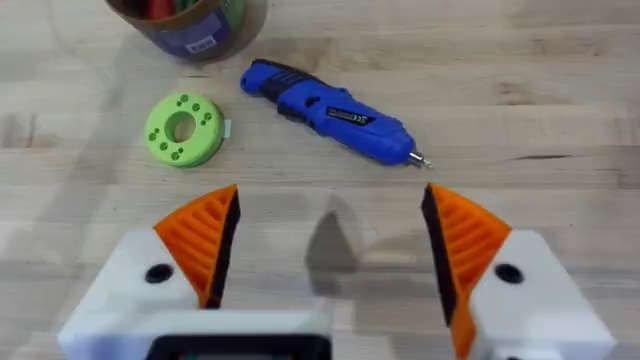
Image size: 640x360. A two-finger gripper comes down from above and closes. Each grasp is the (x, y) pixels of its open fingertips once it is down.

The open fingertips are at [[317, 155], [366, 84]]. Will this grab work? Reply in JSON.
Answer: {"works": true}

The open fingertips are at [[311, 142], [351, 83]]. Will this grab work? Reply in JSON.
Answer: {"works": true}

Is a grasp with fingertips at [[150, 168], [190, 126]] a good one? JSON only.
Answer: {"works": true}

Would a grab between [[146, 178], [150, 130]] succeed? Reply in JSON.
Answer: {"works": false, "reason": "finger_hits_object"}

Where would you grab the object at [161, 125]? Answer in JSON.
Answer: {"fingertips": [[180, 179], [186, 130]]}

